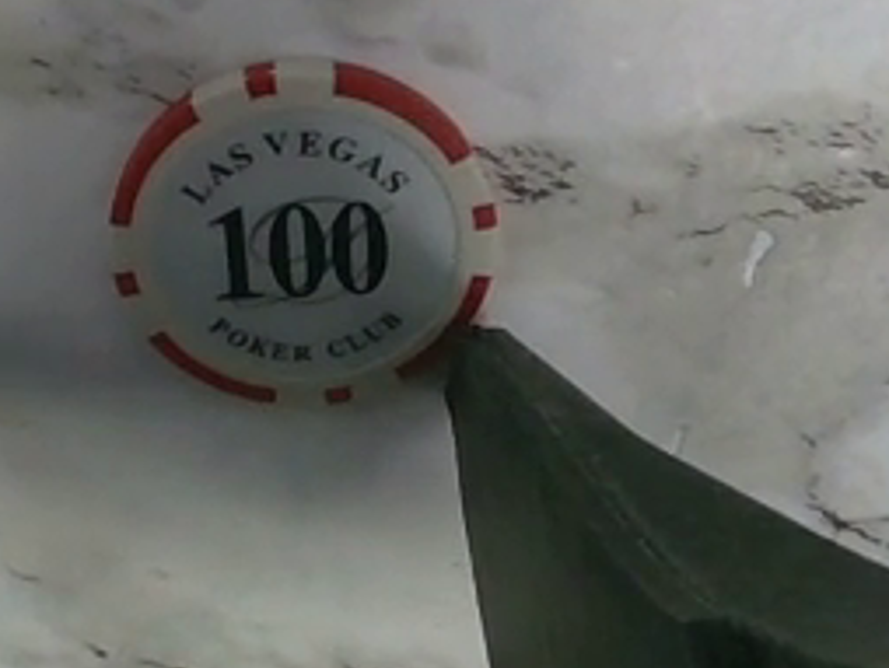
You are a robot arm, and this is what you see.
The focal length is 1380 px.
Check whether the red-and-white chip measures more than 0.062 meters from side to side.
no

